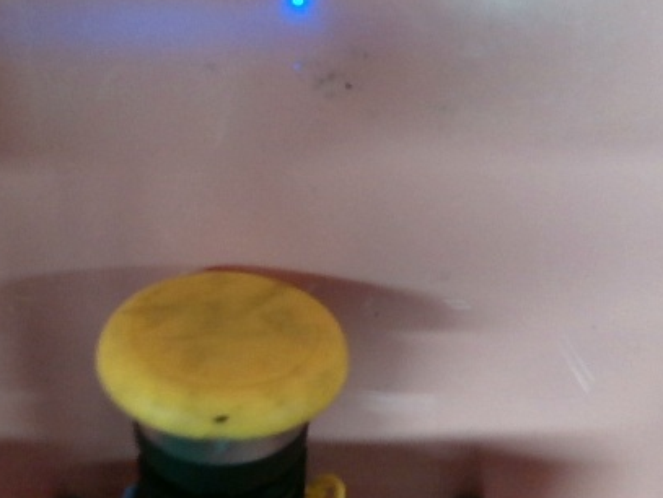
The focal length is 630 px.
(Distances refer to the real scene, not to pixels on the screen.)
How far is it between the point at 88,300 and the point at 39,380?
0.075 feet

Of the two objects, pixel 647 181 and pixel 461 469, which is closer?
pixel 647 181

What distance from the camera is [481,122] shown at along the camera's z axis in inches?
4.14

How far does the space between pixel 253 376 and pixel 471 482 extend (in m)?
0.070

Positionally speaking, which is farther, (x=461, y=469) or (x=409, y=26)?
(x=461, y=469)

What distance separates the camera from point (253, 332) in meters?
0.099

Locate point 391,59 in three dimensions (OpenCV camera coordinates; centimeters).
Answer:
(0.9, -3.0, 10.1)

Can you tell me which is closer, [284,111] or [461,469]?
[284,111]

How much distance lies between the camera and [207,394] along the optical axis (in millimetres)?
87

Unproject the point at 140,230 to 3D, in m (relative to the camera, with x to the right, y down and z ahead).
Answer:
(-0.034, -0.003, 0.113)

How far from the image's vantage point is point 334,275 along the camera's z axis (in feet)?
0.381

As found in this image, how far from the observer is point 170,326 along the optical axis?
9.8 cm

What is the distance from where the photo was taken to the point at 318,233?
0.113 metres

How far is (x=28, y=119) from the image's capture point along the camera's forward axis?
4.13 inches

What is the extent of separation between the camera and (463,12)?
0.099 m

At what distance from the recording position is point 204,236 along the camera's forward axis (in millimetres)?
113

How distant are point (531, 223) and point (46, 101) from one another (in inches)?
3.35

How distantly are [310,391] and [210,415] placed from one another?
1.5 centimetres

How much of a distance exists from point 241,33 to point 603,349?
0.088 meters

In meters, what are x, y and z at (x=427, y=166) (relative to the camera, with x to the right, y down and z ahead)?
(0.016, -0.014, 0.108)

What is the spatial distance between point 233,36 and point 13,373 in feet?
0.265
